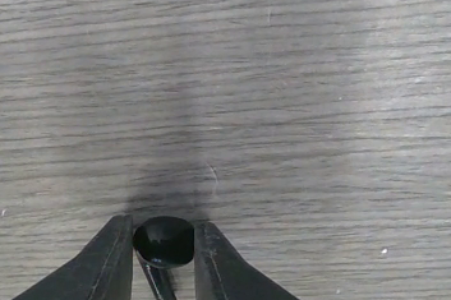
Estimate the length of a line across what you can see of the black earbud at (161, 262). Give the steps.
Physical span ≈ 1.4 cm
Opposite edges: (141, 262), (188, 262)
Apparent span = 188 - 141 = 47 px
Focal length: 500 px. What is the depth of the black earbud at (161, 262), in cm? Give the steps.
Depth = focal length × physical span / apparent span = 500 × 1.4 / 47 = 14.9 cm
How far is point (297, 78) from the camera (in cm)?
13.4
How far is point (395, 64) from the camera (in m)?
0.130
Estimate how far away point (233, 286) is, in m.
0.094
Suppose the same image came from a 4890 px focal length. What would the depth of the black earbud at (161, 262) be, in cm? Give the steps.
Depth = focal length × physical span / apparent span = 4890 × 1.4 / 47 = 145.7 cm
